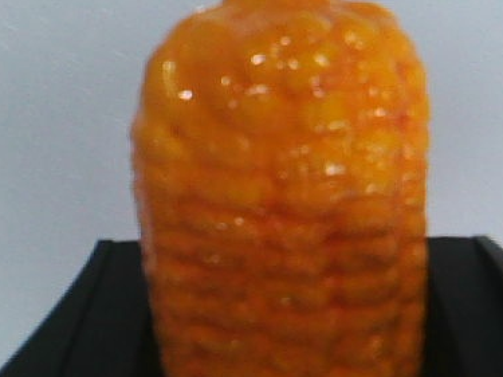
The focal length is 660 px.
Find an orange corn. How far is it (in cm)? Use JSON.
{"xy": [279, 129], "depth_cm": 8.4}
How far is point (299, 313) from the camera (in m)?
0.09
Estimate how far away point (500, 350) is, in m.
0.09
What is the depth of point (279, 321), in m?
0.09
